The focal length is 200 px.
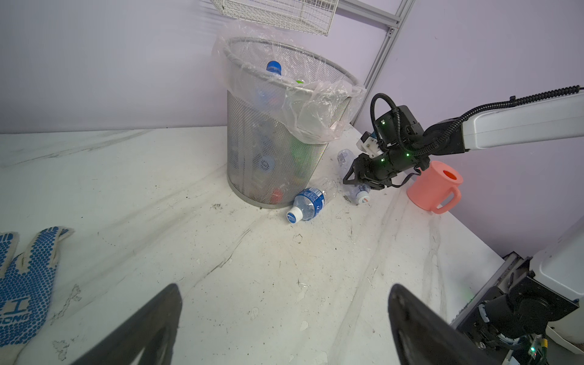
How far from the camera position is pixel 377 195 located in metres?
0.644

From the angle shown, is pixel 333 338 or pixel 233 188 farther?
pixel 233 188

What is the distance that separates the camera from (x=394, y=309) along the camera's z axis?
9.3 cm

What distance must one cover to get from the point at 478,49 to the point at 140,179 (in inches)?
38.96

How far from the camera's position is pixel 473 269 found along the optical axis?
0.528 meters

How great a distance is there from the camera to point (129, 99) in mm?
552

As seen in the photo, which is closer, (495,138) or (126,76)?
(495,138)

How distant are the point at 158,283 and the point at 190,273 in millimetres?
48

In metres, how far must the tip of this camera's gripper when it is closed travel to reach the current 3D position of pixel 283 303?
0.304

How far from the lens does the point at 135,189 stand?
441 mm

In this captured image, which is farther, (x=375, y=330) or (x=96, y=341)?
(x=375, y=330)

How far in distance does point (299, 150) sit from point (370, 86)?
2.393ft

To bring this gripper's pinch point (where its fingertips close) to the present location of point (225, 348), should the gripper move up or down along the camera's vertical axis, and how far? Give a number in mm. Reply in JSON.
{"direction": "down", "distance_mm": 178}

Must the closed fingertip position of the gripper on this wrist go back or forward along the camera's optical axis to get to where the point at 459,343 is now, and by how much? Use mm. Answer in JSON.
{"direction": "back", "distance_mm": 31}

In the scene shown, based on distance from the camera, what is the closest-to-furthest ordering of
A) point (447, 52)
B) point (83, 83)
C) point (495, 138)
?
point (495, 138) → point (83, 83) → point (447, 52)

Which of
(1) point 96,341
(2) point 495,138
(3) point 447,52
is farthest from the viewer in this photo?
(3) point 447,52

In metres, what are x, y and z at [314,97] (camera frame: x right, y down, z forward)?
(0.039, -0.107, 0.289)

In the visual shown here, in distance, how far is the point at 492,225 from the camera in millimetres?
653

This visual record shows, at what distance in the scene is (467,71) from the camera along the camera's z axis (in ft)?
2.123

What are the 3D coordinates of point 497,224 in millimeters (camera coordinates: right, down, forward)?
(662, 134, 644)

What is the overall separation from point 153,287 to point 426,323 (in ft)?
1.251

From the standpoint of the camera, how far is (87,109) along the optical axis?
0.524 metres

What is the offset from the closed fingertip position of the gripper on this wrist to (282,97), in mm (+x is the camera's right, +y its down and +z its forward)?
(-6, -163, 205)

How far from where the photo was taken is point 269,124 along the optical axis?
348 millimetres

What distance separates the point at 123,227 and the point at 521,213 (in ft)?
3.305

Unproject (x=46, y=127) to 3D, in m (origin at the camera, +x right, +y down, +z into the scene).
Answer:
(-0.596, -0.119, 0.508)

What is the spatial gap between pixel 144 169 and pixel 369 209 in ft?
1.924
